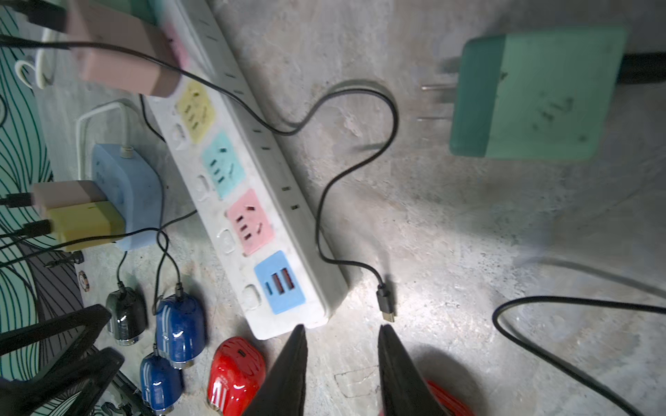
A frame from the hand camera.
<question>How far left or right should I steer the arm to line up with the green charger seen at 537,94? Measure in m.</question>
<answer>Right by 0.07 meters.</answer>
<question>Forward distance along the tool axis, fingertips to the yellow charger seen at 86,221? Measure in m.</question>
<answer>About 0.14 meters.</answer>
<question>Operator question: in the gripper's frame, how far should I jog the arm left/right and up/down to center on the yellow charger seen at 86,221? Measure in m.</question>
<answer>Left by 0.25 meters, down by 0.03 meters.</answer>
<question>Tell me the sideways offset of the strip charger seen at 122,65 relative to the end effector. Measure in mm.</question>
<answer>Left by 129 millimeters.</answer>
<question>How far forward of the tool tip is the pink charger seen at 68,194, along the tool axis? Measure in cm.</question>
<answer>About 15 centimeters.</answer>
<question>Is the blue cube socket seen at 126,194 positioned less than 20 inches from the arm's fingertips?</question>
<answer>Yes.</answer>
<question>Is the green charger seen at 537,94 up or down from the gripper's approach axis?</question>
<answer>Up.</answer>
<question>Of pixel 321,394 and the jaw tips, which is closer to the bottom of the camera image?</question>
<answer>Pixel 321,394.</answer>
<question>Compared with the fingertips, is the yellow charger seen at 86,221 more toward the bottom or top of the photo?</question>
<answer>Top.</answer>
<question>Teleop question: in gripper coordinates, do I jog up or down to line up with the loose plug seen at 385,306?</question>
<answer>Down.</answer>
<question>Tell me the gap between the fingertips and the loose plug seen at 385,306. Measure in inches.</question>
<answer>About 2 inches.</answer>
